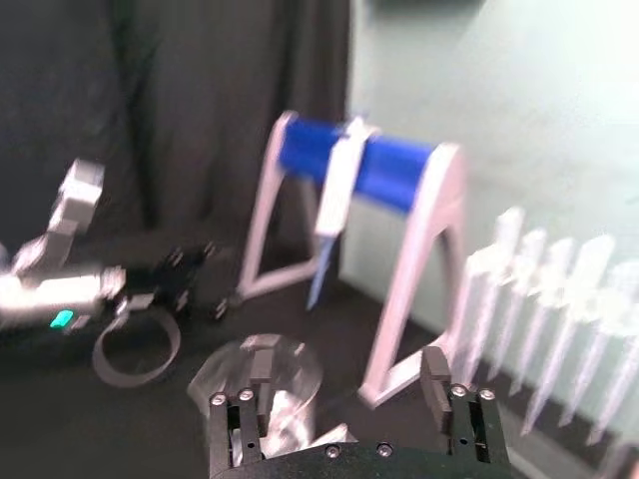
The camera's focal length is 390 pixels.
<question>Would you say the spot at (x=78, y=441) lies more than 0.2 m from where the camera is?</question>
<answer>Yes.</answer>
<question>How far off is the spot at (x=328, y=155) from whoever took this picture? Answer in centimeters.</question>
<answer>The spot at (x=328, y=155) sits about 49.2 cm away.</answer>
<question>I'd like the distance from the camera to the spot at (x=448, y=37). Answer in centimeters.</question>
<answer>74.6 cm from the camera.</answer>
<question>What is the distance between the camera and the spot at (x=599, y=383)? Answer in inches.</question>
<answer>Looks like 26.9 in.</answer>
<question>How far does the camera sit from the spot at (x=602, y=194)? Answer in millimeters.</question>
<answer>Close to 615 mm.</answer>
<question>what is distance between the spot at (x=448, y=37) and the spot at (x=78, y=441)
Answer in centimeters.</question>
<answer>That's roughly 84.2 cm.</answer>
